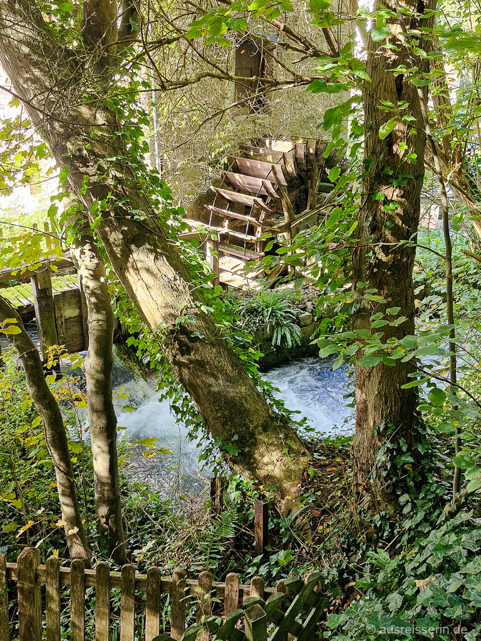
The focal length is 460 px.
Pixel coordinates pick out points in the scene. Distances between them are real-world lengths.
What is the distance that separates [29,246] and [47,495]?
2.46 meters

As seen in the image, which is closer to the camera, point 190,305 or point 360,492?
point 360,492

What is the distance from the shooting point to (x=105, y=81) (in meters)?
3.20

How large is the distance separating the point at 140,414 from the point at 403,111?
20.5 feet

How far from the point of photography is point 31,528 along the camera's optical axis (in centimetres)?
384

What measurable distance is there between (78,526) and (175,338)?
1.52 m

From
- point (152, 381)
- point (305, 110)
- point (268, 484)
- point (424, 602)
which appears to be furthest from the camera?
point (305, 110)

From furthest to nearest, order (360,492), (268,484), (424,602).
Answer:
(268,484), (360,492), (424,602)

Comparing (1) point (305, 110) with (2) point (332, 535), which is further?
(1) point (305, 110)

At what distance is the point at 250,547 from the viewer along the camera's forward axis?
10.1ft

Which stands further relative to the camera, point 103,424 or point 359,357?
point 103,424

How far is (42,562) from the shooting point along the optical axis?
3619 millimetres

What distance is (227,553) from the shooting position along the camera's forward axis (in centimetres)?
311

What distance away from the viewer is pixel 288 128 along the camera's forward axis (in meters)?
12.6

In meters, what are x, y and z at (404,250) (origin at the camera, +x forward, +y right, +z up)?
(2.47, 0.87, 0.37)

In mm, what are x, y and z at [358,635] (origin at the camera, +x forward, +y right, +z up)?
(1762, 448, -1194)

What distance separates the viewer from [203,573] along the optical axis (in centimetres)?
225

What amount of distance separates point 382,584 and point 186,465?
4.39 metres

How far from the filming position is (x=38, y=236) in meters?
2.85

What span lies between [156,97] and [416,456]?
3.27 metres

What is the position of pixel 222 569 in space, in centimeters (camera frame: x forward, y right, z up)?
(305, -12, -163)

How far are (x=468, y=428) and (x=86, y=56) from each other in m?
3.15

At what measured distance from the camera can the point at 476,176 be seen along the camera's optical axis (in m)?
3.88
